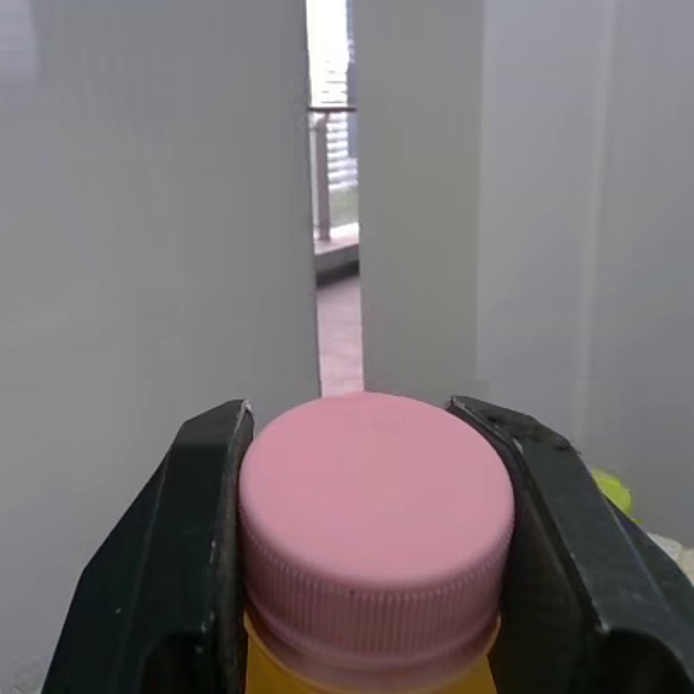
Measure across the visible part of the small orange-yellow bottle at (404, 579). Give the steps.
True size ≈ 2.7 cm
Edges: (245, 580), (500, 579)
Size in pixels = √((500 - 245)² + (580 - 579)²) = 255 px
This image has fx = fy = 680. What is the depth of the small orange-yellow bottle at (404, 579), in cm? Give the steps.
Depth = focal length · true size / size in pixels = 680 · 2.7 / 255 = 7.2 cm
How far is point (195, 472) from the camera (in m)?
0.073
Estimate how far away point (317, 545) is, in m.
0.067
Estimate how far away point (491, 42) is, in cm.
75.8
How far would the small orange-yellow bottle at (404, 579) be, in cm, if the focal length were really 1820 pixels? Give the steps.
Depth = focal length · true size / size in pixels = 1820 · 2.7 / 255 = 19.3 cm
